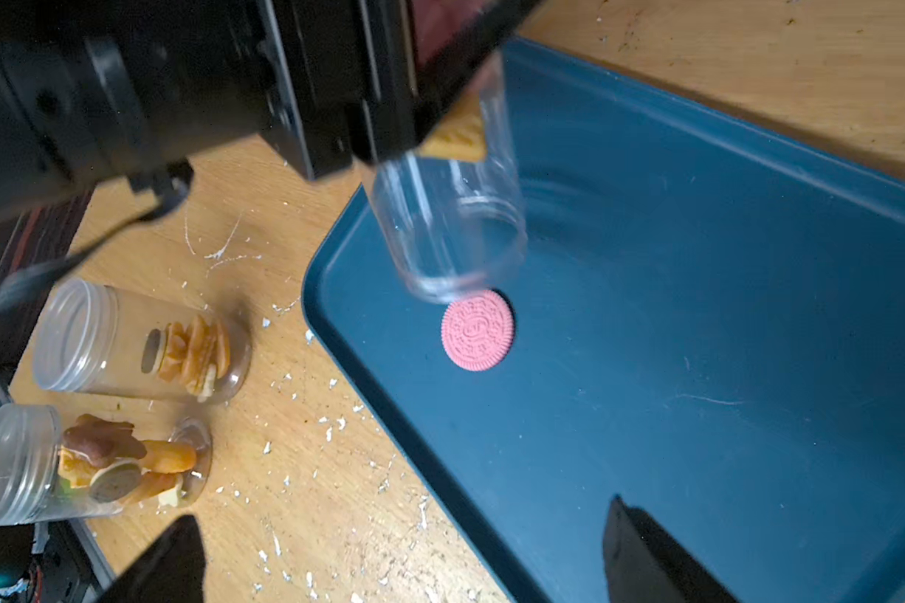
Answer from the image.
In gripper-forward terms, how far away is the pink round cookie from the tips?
16.4 cm.
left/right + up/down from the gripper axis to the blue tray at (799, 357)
Right: 15.6 cm and down: 3.2 cm.
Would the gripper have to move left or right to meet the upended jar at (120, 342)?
Left.
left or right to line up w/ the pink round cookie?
Right.
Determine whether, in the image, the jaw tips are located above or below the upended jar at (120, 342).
Below.
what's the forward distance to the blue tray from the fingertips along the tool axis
9.6 cm.
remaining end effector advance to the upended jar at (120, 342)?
18.8 cm.
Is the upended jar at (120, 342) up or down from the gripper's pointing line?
Down.
